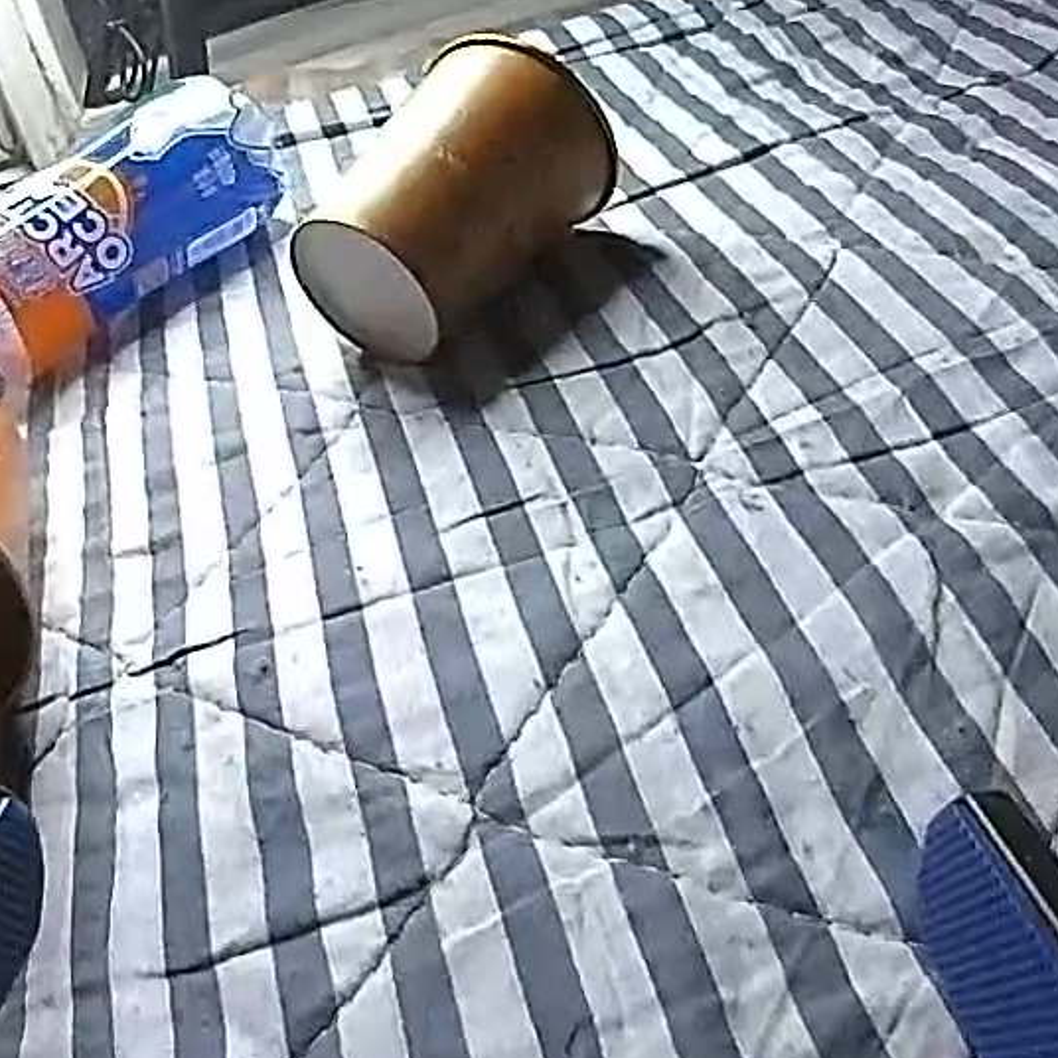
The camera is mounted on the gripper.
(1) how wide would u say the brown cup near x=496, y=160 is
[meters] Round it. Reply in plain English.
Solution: A gripper closing on the brown cup near x=496, y=160 needs an opening of about 0.06 m.
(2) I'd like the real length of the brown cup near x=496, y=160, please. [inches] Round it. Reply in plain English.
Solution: The longest visible dimension of the brown cup near x=496, y=160 is 4 in.
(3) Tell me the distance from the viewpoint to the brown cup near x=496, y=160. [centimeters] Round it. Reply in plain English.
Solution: The depth of the brown cup near x=496, y=160 is 35 cm.
